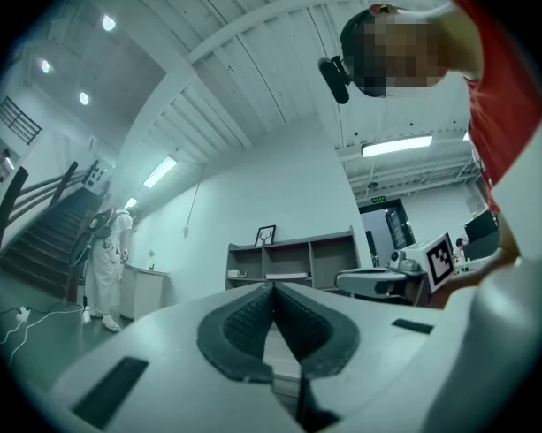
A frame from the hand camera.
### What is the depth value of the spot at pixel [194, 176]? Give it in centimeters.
roughly 226.1 cm

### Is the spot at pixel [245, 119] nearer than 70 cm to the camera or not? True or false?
false

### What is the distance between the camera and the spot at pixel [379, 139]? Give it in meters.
roughly 1.593 m

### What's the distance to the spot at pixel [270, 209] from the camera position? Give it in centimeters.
roughly 115.3 cm

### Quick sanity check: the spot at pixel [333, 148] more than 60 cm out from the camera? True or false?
true

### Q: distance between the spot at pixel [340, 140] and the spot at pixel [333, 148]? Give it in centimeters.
roughly 98.4 cm

